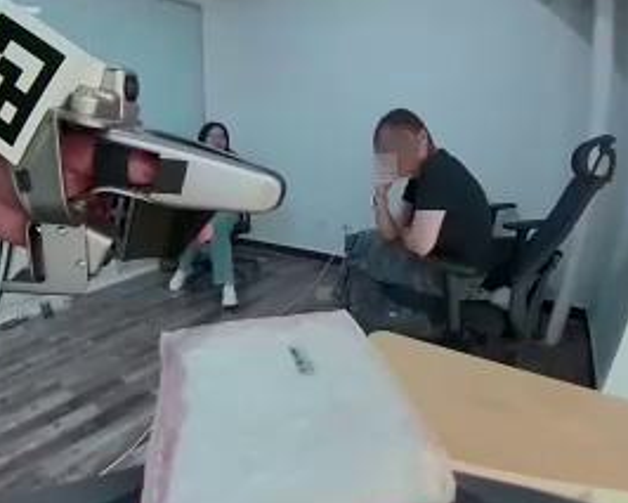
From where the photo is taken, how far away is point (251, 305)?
226.4 cm

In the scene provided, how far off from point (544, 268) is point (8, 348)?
2.809m

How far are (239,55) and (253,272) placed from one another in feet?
6.385

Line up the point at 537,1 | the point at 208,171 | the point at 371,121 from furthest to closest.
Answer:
the point at 371,121, the point at 537,1, the point at 208,171

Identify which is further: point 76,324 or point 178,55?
point 178,55

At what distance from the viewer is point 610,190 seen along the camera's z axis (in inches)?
67.20

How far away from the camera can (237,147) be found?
326.9 cm

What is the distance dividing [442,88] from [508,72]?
436mm

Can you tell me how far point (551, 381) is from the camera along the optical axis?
1.147 feet

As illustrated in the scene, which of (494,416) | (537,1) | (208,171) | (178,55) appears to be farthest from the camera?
(178,55)

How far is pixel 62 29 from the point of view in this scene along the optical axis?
2.069m

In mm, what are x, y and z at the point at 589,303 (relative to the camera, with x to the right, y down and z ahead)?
(1762, 293, 1934)

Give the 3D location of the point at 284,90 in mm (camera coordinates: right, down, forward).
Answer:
(-242, -1340, 2873)

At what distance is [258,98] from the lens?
3013mm

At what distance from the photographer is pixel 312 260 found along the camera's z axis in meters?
3.121

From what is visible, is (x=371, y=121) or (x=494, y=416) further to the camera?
(x=371, y=121)

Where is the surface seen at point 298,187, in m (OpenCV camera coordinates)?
(-0.130, -0.548, 3.050)

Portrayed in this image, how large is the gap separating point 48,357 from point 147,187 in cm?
207.7

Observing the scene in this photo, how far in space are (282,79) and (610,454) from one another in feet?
10.216

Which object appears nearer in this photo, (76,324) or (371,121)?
(76,324)

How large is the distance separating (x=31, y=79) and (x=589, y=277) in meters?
2.575

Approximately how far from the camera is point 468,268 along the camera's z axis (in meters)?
1.199

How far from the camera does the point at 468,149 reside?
88.02 inches
